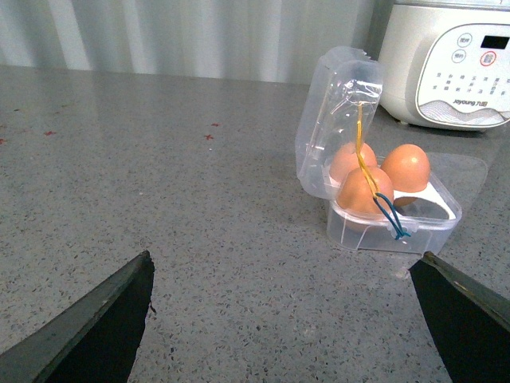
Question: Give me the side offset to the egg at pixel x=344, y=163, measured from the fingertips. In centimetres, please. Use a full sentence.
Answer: The lateral move that lines the hand up with the egg at pixel x=344, y=163 is 6.7 cm to the right.

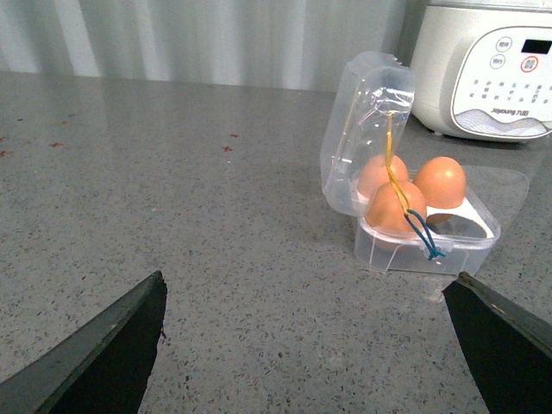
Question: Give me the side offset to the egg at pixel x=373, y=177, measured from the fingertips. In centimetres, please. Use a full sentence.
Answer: The lateral move that lines the hand up with the egg at pixel x=373, y=177 is 6.3 cm to the right.

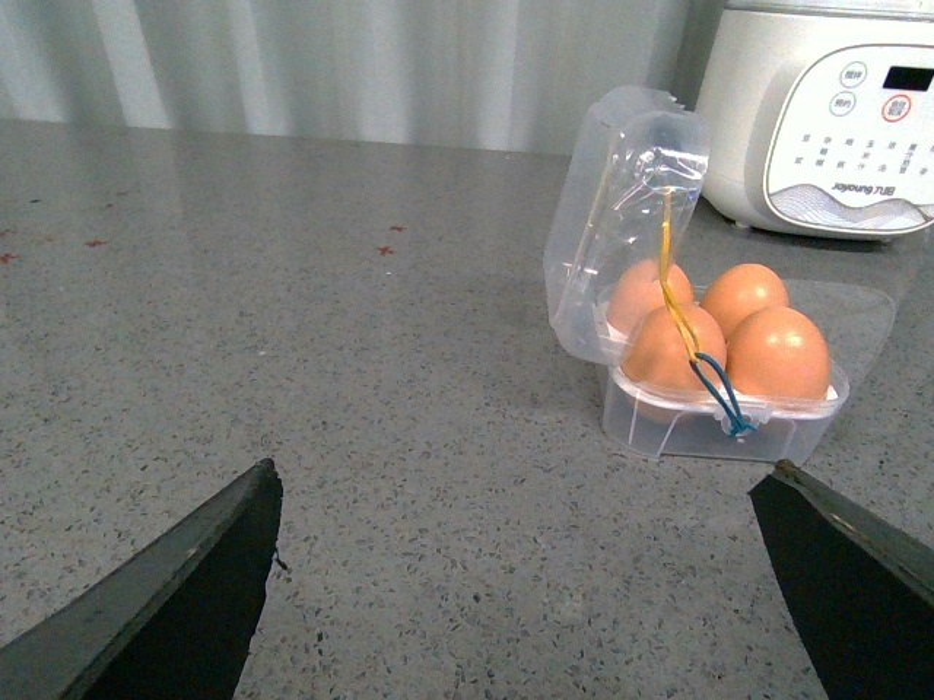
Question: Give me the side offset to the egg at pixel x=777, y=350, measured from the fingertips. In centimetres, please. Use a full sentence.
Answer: The lateral move that lines the hand up with the egg at pixel x=777, y=350 is 12.0 cm to the right.

